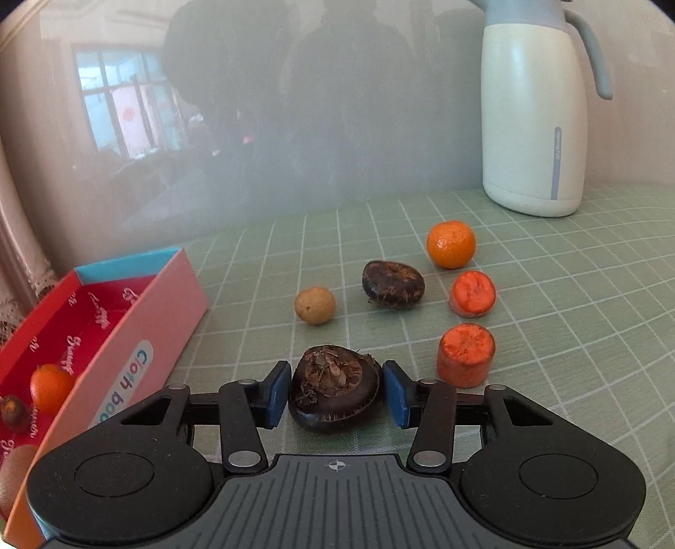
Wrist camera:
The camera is 0.15 meters above the table.
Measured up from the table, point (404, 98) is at 0.12 meters.
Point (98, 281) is 0.04 meters above the table.
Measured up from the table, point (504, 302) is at 0.00 meters.
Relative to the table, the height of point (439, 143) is 0.06 meters.
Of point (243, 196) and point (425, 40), point (243, 196) is lower.
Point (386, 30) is 0.22 meters above the table.
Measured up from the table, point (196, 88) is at 0.20 meters.
